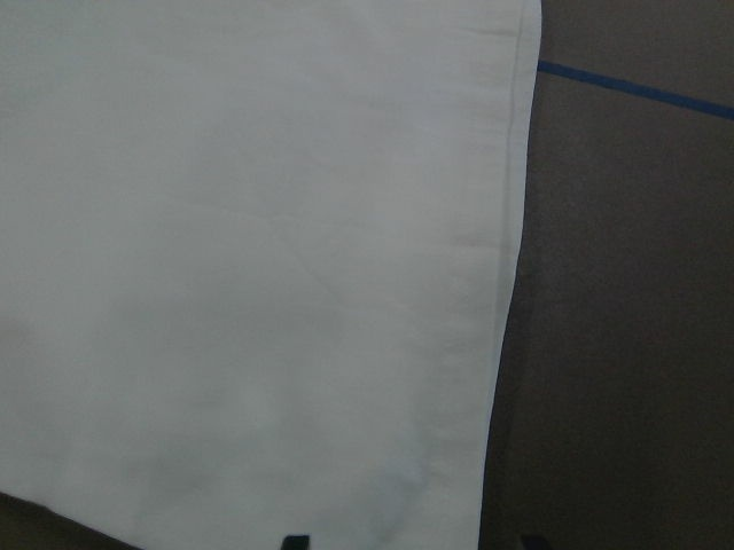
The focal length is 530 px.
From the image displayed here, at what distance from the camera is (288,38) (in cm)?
32.0

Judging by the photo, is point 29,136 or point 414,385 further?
point 29,136

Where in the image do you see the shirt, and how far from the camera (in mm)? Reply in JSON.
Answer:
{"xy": [254, 253], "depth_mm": 249}

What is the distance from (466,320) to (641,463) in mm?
93

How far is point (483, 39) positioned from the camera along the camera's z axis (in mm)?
336

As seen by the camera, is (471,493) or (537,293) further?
(537,293)

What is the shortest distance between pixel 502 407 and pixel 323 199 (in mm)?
130

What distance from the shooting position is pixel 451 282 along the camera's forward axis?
24.8 centimetres

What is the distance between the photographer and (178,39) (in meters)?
0.31

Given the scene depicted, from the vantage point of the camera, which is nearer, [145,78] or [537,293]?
[537,293]

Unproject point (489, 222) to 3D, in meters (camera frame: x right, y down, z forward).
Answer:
(0.060, -0.025, 0.266)

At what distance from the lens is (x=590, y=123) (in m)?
0.31

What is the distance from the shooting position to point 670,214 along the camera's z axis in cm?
28.5

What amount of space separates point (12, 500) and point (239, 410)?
0.285 feet

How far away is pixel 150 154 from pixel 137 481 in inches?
6.26

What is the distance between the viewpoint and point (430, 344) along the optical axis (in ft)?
0.77

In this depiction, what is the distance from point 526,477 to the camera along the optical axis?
0.703ft

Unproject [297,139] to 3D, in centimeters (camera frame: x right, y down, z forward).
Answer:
(-3.8, -7.2, 28.4)
